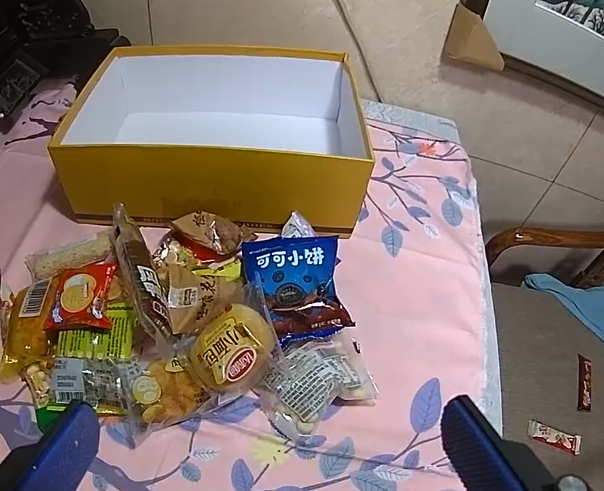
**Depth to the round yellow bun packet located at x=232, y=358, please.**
~30.3 cm.

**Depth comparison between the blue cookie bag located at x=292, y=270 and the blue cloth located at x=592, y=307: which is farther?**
The blue cloth.

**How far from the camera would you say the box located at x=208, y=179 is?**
~39.2 cm.

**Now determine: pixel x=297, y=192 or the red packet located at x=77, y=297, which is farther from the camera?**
Pixel x=297, y=192.

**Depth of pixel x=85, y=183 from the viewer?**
~38.8 cm.

